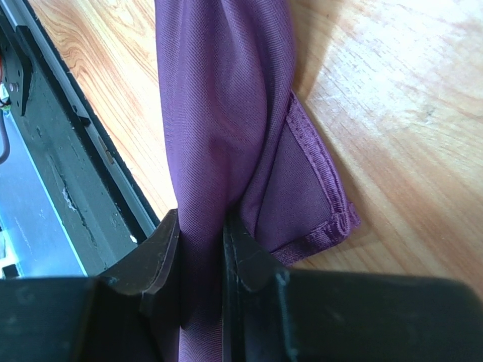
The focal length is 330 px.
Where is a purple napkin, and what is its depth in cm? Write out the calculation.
Pixel: (249, 159)
Edges: (172, 181), (335, 169)
Size in pixels = √((335 - 172)² + (181 - 169)²) = 163 px
Actual size ≈ 5.7 cm
Depth = focal length · actual size / size in pixels = 330 · 5.7 / 163 = 11.5 cm
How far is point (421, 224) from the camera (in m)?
0.096
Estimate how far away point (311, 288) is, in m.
0.033
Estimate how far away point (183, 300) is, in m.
0.114
